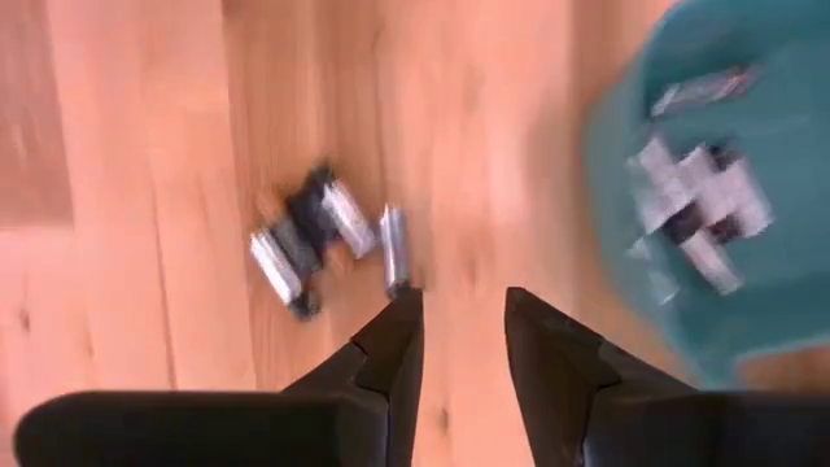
Input: If the black-and-silver battery at x=301, y=299 stays put and the silvery battery at x=721, y=84 is nudged so they separate, which way is the silvery battery at x=721, y=84 nudged, right or left, as the camera sees it?
Output: right
Input: If the black-and-silver battery at x=301, y=299 drifted to the left in the image, would it gain clearance from the silvery battery at x=721, y=84?
Output: yes
Input: If a waterline drawn on the image rose steadily from its bottom edge, which of the black-and-silver battery at x=301, y=299 or the silvery battery at x=721, y=84 would it reach last?
Output: the silvery battery
